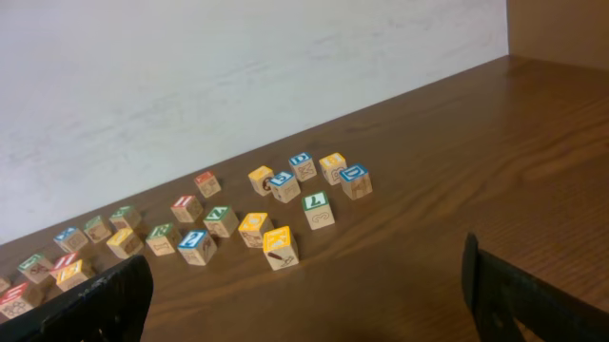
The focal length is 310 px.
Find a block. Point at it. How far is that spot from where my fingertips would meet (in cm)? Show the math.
Where the fingertips would meet: pixel (300, 282), depth ≈ 9.5 cm
Block: pixel (280, 250), depth ≈ 32.1 cm
Forward = object depth - fingertip depth = 32.1 - 9.5 = 22.6 cm
Right of the fingertips ≈ -2.2 cm
Down from the fingertips ≈ 4.9 cm
Straight-line distance = √(forward² + right² + down²) = √(22.6² + (-2.2)² + 4.9²) = 23.2 cm
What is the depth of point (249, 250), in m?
0.375
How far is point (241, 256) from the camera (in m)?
0.371
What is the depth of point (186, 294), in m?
0.344
